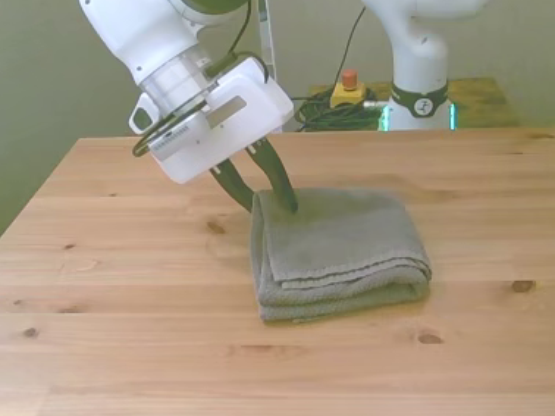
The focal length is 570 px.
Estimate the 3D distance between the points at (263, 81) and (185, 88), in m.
0.086
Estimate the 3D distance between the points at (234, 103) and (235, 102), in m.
0.003
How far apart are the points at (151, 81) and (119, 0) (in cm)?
8.9
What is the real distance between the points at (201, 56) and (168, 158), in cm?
14.4
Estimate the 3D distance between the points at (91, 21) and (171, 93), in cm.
11.4
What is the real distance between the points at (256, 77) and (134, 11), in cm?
14.5
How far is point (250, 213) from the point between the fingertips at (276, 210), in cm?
3.4
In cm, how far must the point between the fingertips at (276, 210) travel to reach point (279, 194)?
3.7
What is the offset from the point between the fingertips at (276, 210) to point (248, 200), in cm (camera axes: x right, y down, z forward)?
-3.6, -1.3, 0.4
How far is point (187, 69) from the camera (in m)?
0.633
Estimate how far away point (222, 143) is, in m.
0.674
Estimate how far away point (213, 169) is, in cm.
71.0
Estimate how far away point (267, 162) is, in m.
0.675
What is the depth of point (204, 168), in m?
0.714
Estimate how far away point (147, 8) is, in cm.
61.6
